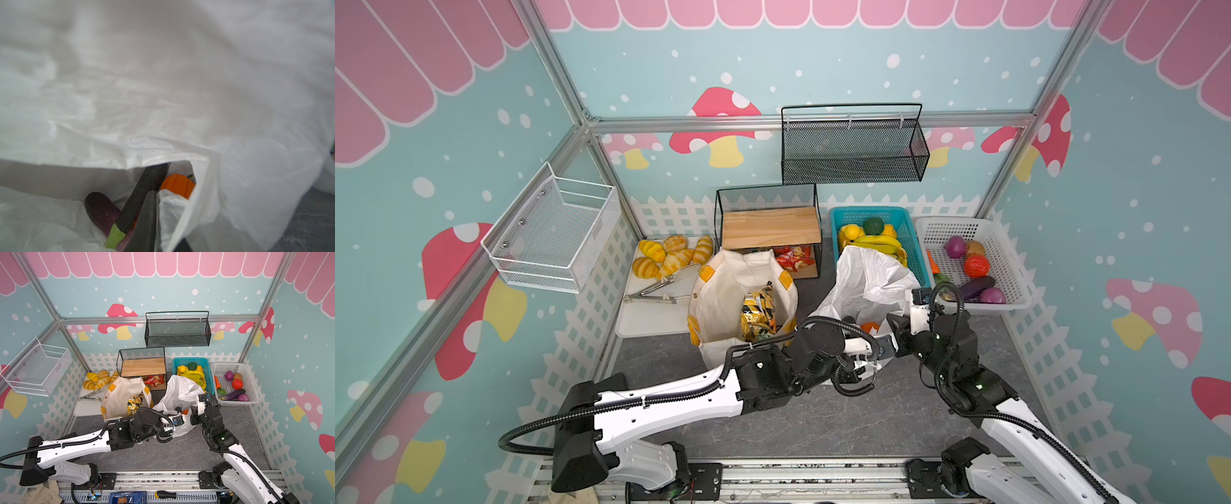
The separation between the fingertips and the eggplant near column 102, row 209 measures 8.1 inches.
